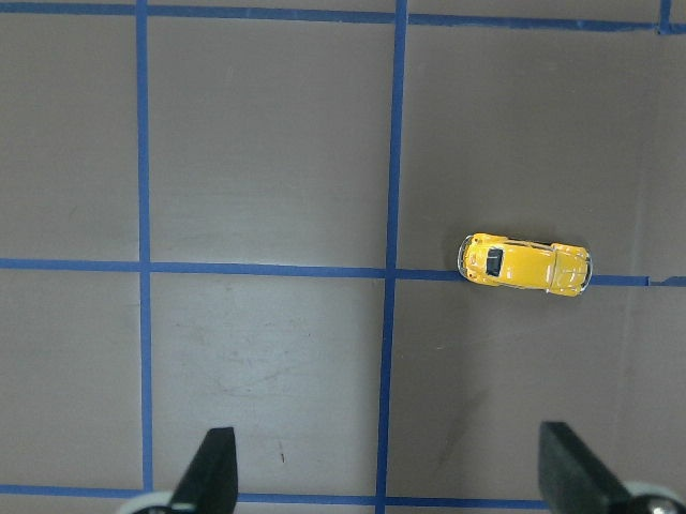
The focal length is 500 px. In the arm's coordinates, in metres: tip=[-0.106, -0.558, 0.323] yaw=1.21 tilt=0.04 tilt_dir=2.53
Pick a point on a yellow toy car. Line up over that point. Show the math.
Yellow toy car: pixel (558, 268)
Where the gripper would land: (358, 292)
Offset right in the picture ≈ 0.179 m
Offset up in the picture ≈ 0.024 m
Picture right, in the arm's axes = (cos(yaw), sin(yaw)) = (cos(1.21), sin(1.21)) = (0.353, 0.936)
Picture up, in the arm's axes = (-sin(yaw), cos(yaw)) = (-0.936, 0.353)
Move = offset right × picture right + offset up × picture up = 0.179 × (0.353, 0.936) + 0.024 × (-0.936, 0.353) = (0.041, 0.176) m
Target = tip + move = (-0.106, -0.558) + (0.041, 0.176) = (-0.065, -0.382) m
Length of the move = √(0.041² + 0.176²) = 0.181 m
Already lined up (within 0.02 m)? 0.181 ≥ 0.02, so no
